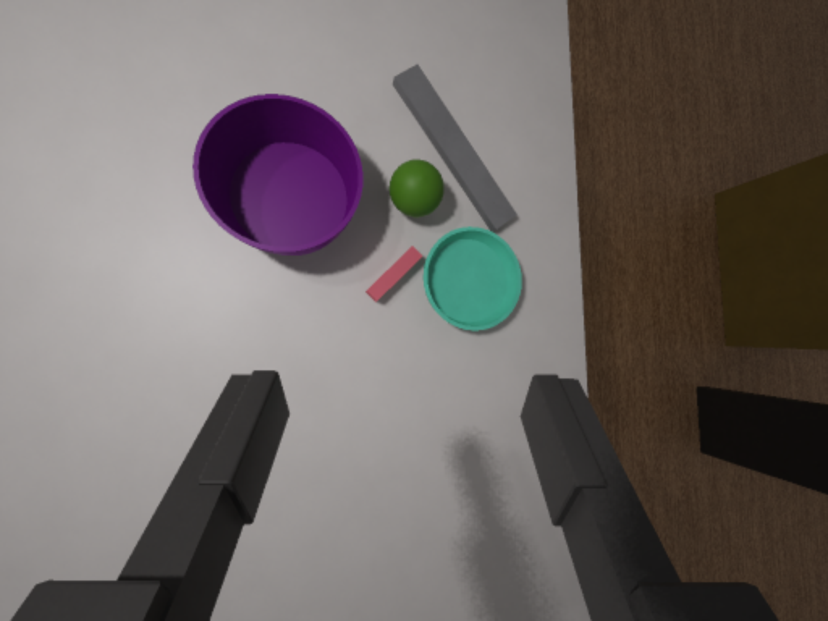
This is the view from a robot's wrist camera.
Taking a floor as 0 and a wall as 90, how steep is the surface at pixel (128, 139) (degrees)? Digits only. 0
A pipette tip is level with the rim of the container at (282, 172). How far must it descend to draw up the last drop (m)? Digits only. 0.06
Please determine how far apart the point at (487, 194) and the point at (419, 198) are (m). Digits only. 0.10
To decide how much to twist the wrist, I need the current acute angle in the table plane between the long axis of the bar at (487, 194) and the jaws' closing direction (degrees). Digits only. 53
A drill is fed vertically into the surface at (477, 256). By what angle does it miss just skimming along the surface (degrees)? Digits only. 90
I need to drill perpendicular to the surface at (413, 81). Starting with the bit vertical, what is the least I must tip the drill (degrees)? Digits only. 0
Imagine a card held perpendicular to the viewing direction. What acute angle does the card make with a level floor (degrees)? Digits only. 13
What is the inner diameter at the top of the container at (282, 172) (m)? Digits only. 0.13
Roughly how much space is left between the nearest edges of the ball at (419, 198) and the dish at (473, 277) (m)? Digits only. 0.03
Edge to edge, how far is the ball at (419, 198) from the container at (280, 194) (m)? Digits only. 0.03
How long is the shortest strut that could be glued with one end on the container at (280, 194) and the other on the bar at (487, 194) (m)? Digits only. 0.10
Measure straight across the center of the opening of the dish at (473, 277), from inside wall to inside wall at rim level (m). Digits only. 0.10
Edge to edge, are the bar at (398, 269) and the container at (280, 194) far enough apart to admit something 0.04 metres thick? Yes
